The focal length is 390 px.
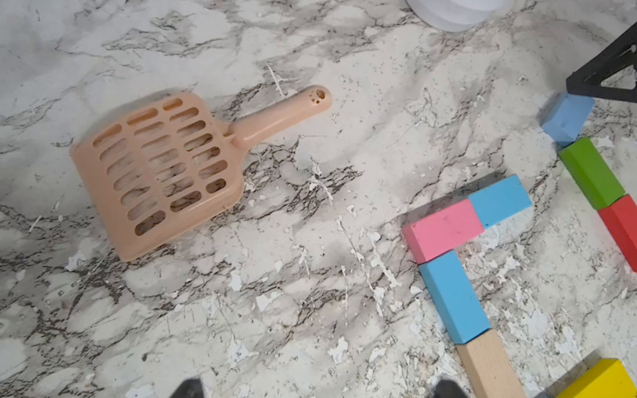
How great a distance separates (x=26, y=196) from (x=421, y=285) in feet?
0.931

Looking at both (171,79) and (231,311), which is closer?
(231,311)

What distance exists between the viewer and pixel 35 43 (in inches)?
11.23

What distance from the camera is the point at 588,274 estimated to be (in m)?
0.353

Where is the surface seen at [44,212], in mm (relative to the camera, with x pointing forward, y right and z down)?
(257, -180, 7)

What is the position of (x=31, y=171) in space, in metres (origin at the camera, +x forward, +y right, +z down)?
(0.261, -0.192, -0.018)

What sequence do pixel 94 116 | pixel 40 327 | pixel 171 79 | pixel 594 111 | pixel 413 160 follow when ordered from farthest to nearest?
1. pixel 594 111
2. pixel 413 160
3. pixel 171 79
4. pixel 94 116
5. pixel 40 327

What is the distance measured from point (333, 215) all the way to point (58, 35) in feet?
0.808

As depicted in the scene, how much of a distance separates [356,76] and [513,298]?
0.719 feet

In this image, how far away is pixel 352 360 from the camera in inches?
11.12

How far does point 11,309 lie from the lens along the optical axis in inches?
9.42

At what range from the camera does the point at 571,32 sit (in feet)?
1.448

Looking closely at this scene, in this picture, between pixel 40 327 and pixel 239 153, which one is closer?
pixel 40 327

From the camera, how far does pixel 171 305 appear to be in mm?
262

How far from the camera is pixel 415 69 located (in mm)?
369

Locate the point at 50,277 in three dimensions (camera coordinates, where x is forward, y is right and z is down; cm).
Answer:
(24.9, -16.8, 4.5)

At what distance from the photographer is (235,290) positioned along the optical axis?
0.275 metres

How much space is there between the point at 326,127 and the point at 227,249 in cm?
12.4

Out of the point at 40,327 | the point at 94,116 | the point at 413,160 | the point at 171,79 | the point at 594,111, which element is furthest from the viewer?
the point at 594,111

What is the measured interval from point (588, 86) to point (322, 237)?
0.924ft

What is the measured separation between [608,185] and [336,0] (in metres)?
0.300

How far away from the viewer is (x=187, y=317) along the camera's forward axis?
0.263m
